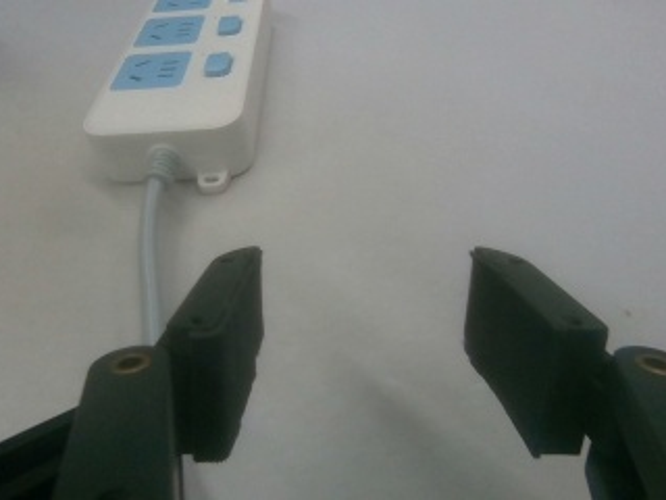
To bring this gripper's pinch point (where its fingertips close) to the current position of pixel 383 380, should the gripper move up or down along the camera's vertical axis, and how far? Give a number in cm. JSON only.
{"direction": "down", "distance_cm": 3.5}

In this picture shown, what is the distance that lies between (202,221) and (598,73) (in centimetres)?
22.9

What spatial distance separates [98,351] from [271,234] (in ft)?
0.251

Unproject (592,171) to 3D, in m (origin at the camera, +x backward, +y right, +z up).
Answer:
(-0.202, 0.115, 0.035)

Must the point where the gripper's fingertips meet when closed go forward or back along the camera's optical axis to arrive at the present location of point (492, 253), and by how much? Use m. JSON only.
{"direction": "back", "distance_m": 0.018}

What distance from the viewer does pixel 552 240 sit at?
17.8cm

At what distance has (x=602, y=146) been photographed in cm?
21.2

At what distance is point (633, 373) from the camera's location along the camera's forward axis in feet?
0.210

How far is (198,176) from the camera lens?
0.666ft

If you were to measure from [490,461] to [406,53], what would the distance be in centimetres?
23.5

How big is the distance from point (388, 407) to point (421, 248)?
0.212 feet

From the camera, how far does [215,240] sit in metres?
0.186

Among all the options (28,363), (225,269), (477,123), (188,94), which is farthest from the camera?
(477,123)

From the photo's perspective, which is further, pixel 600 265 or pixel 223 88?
pixel 223 88

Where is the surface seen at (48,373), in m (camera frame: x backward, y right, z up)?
(-0.151, -0.096, -0.042)

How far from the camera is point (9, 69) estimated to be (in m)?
0.287

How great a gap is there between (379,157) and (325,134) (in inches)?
1.27

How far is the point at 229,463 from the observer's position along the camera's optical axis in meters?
0.131

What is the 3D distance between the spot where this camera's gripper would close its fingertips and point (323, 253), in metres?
0.067

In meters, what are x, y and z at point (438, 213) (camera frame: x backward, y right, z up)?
(-0.190, 0.044, 0.015)

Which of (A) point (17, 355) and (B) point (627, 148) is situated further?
(B) point (627, 148)

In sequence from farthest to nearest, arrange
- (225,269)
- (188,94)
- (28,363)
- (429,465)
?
1. (188,94)
2. (28,363)
3. (429,465)
4. (225,269)

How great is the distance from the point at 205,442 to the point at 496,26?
31.1 cm

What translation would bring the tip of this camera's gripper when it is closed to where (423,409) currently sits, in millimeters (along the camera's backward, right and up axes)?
(-26, 20, -42)

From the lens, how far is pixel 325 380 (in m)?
0.146

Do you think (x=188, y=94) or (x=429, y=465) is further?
(x=188, y=94)

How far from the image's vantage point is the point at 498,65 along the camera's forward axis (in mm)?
264
